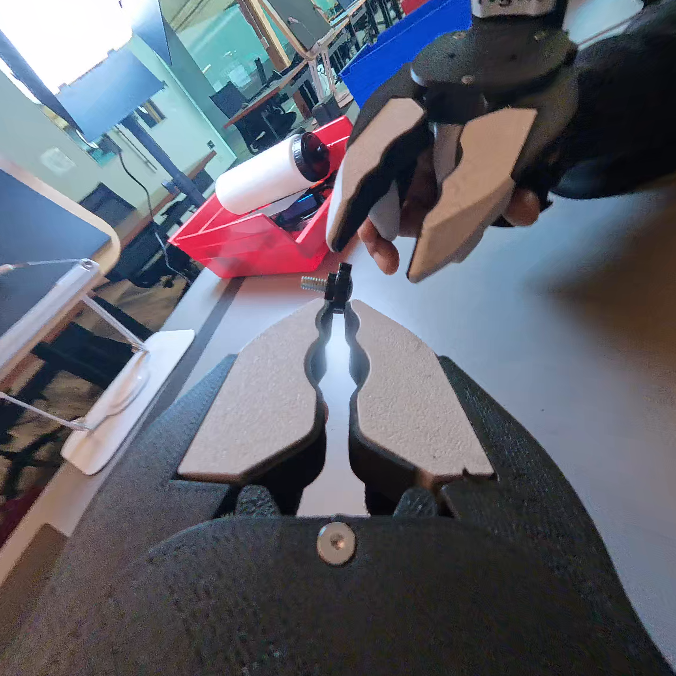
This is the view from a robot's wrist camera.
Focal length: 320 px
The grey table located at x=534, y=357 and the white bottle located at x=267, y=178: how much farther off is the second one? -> 274 mm.
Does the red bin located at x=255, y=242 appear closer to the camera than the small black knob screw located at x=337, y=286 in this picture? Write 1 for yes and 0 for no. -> 0
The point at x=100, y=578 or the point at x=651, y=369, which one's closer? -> The point at x=100, y=578.
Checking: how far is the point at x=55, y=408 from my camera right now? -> 2755 mm.
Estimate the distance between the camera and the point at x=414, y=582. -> 47 mm.
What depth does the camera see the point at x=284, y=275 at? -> 465 mm.
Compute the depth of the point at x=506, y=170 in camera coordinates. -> 127 mm.
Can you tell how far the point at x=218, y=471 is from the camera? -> 65 mm.
